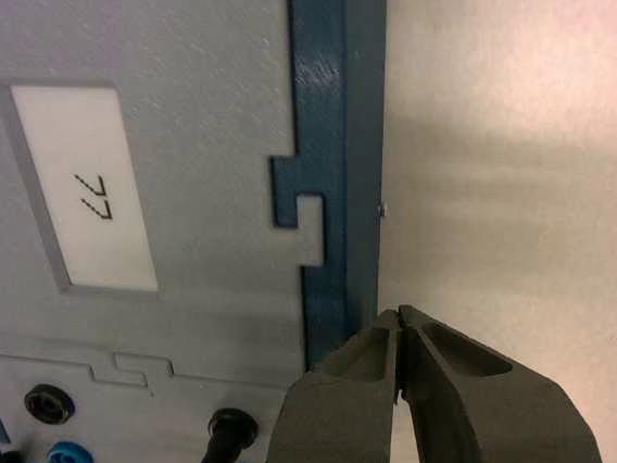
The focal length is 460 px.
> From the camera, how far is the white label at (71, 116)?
9.6 centimetres
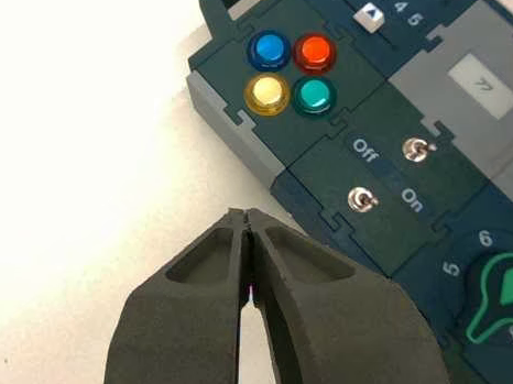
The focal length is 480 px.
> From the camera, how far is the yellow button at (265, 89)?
33.9 centimetres
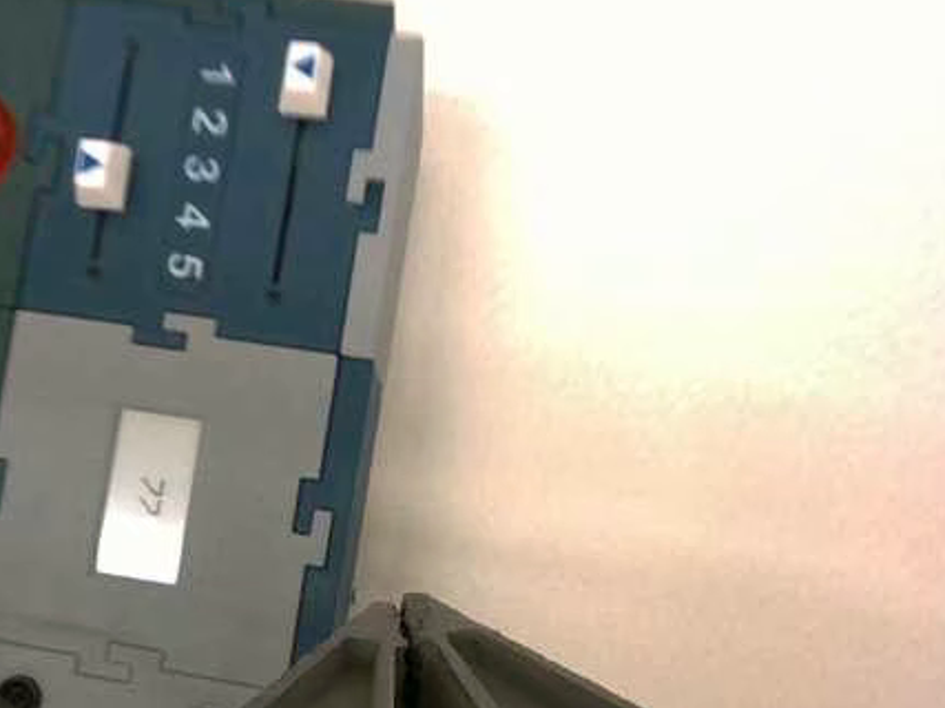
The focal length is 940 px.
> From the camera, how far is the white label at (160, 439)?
27.8 centimetres
